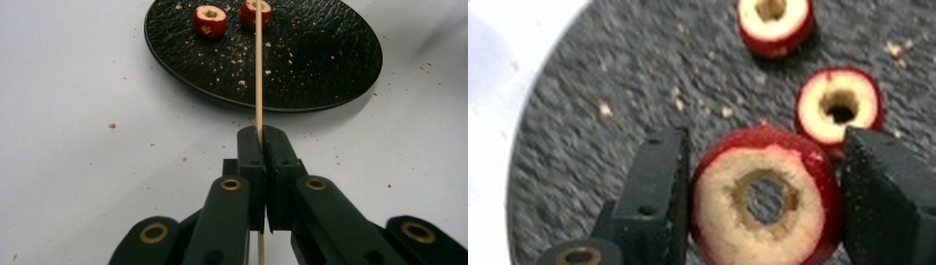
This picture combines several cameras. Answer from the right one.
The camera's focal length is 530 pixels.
[INFO] the surface at <636, 219> z distance from camera: 7.1cm
[INFO] the surface at <474, 163> observed depth: 24.5cm
[INFO] camera proximity the surface at <533, 3> vs the surface at <533, 227>: the surface at <533, 227>
[INFO] the surface at <657, 79> camera range: 21.7cm
[INFO] the surface at <645, 21> camera range: 22.4cm
